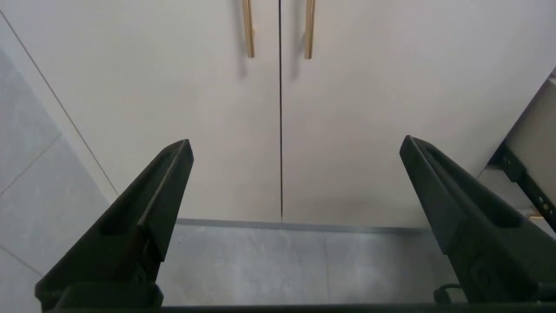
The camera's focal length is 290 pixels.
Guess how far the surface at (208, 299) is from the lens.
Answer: 71 cm
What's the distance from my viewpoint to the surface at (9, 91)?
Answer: 42 cm
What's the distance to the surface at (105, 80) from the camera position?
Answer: 44 cm
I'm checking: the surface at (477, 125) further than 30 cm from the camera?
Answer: Yes
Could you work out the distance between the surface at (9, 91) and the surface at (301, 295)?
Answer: 71 cm
